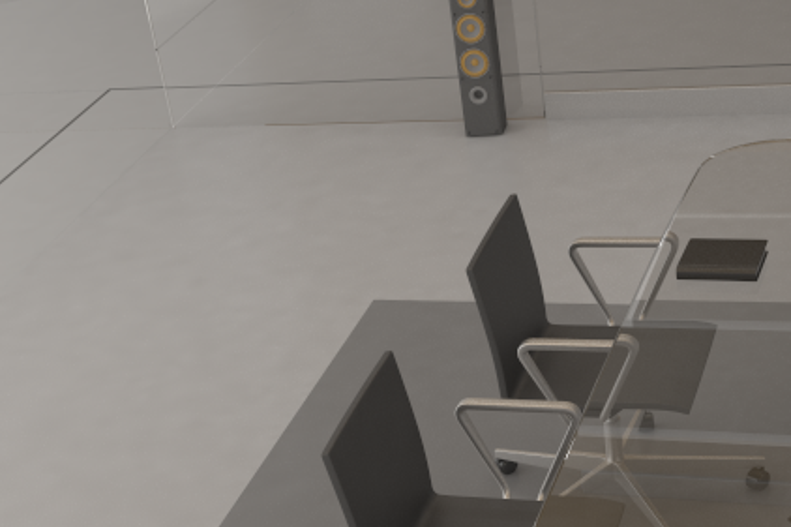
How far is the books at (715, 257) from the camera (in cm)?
387.5
